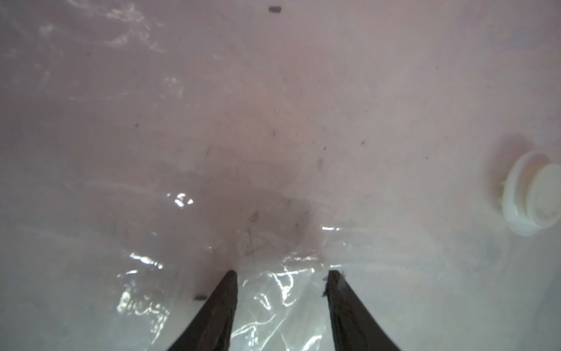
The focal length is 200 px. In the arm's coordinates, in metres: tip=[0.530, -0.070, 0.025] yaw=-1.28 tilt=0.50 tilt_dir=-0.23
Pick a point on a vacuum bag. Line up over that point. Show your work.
Vacuum bag: pixel (260, 306)
Spot straight below the gripper: (276, 275)
Error right in the picture ≈ -0.008 m
Error up in the picture ≈ -0.014 m
Picture right, in the arm's axes = (cos(yaw), sin(yaw)) = (cos(-1.28), sin(-1.28)) = (0.287, -0.958)
Picture up, in the arm's axes = (-sin(yaw), cos(yaw)) = (0.958, 0.287)
Move = error right × picture right + error up × picture up = -0.008 × (0.287, -0.958) + (-0.014) × (0.958, 0.287) = (-0.016, 0.004) m
New position = tip + move = (0.530, -0.070) + (-0.016, 0.004) = (0.514, -0.066) m
Distance to move = √((-0.016)² + 0.004²) = 0.016 m
Lined up to begin with (within 0.02 m)? 0.016 < 0.02, so yes
